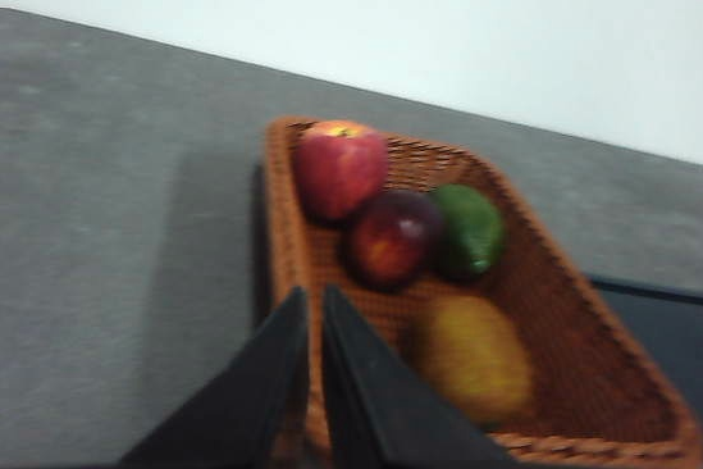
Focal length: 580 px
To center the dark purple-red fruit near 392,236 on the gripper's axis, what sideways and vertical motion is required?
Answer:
Right: 0.046 m / down: 0.094 m
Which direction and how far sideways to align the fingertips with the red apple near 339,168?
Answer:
Right: 0.016 m
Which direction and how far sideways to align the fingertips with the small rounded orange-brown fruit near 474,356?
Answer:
Right: 0.076 m
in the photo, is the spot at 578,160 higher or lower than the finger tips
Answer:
Higher
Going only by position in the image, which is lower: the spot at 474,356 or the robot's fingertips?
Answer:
The spot at 474,356
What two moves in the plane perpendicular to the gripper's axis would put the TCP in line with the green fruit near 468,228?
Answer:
Right: 0.100 m / down: 0.104 m
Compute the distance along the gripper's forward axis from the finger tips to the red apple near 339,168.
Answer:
0.262 m
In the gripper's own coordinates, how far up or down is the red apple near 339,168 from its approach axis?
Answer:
Down: 0.070 m
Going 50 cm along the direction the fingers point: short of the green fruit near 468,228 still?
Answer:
No
